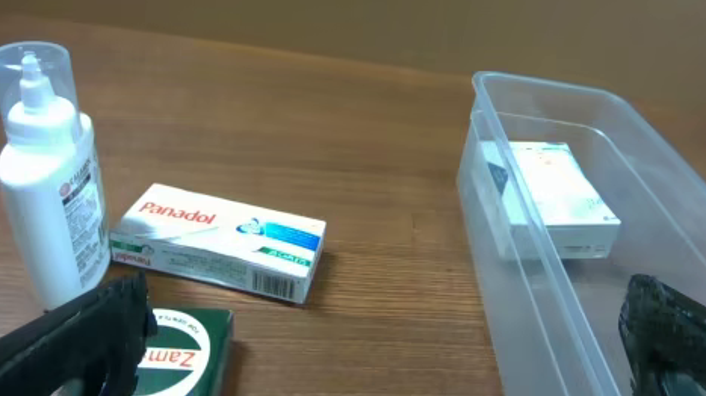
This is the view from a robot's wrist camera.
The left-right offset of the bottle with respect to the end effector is 15.4 cm left.
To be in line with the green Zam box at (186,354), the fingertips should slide 9.3 cm left.
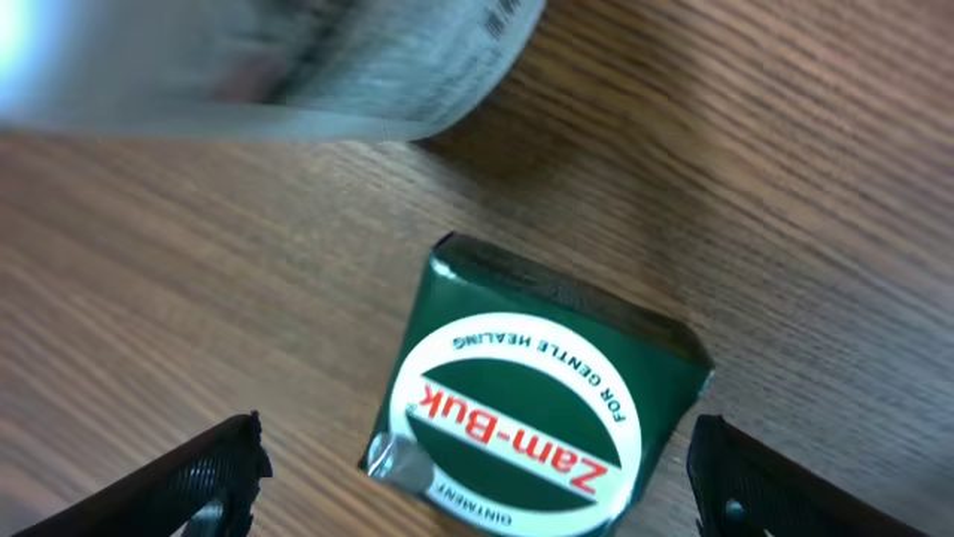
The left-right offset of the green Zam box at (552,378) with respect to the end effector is 1.6 cm right.
